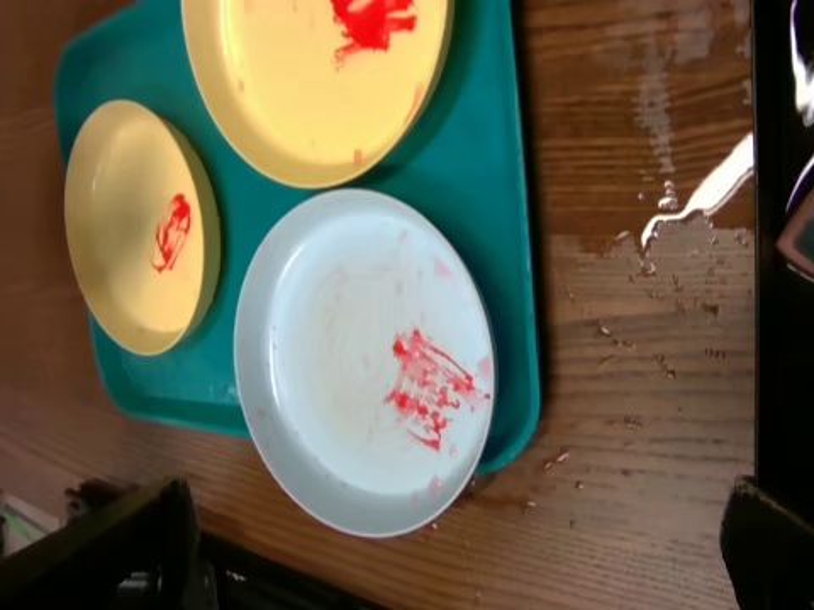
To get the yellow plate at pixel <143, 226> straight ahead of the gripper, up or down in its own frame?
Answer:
down
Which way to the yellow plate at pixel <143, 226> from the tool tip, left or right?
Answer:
left
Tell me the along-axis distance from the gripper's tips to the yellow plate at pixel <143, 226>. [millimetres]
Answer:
341
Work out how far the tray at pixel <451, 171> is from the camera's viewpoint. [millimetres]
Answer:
283
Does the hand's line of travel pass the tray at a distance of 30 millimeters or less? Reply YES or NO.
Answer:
YES.
